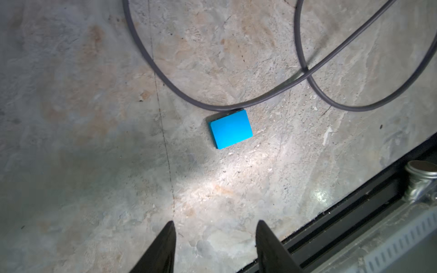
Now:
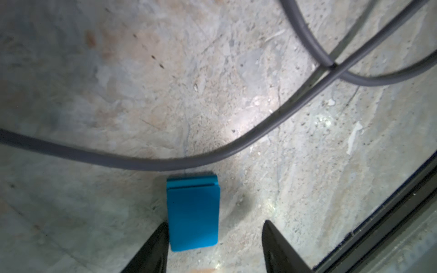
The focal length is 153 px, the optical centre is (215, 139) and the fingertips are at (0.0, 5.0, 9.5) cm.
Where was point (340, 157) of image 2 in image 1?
[318, 145]
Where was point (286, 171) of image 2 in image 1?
[286, 139]
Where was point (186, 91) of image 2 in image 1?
[250, 74]
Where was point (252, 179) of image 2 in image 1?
[267, 135]
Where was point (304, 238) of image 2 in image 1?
[289, 198]
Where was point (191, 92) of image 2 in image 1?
[251, 76]
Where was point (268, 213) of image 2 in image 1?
[270, 163]
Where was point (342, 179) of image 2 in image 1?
[319, 162]
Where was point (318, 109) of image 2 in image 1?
[308, 109]
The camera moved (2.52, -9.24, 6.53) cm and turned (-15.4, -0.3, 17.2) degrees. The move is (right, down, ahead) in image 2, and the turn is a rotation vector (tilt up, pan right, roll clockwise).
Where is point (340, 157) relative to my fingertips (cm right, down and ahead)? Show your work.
In image 1: (318, 145)
Lens distortion: small
With the camera's turn undone = (318, 145) rotated by (15.4, 0.3, -17.2) degrees = (315, 71)
Disparity in y = 71 - 157 = -86 px
Pixels from centre = 71 - 139 = -68 px
Depth = (focal length * move down - pixels from centre * move ahead) / disparity = (153 * (-9.24) - (-68) * 6.53) / (-86) = (-1413.72 - (-444.04)) / (-86) = -969.68 / (-86) = 11.3 cm
Right of the camera = (x - centre x) * depth / focal length = (340 - 215) * 11.3 / 153 = 9.2 cm
Down from the camera = (y - centre y) * depth / focal length = (157 - 139) * 11.3 / 153 = 1.3 cm
Offset = (right, down, depth) - fingertips = (9.2, 1.3, 11.3) - (0.0, 5.0, 9.5) = (9.2, -3.7, 1.8) cm
Is that point where the fingertips would close? no
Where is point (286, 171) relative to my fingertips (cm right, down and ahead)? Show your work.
In image 1: (286, 139)
Lens distortion: small
With the camera's turn undone = (286, 139) rotated by (15.4, 0.3, -17.2) degrees = (281, 75)
Disparity in y = 75 - 171 = -96 px
Pixels from centre = 75 - 139 = -64 px
Depth = (focal length * move down - pixels from centre * move ahead) / disparity = (153 * (-9.24) - (-64) * 6.53) / (-96) = (-1413.72 - (-417.92)) / (-96) = -995.8 / (-96) = 10.4 cm
Right of the camera ~ 4.8 cm
Down from the camera ~ 2.0 cm
Offset = (right, down, depth) - fingertips = (4.8, 2.0, 10.4) - (0.0, 5.0, 9.5) = (4.8, -3.0, 0.9) cm
Is that point where the fingertips would close? no
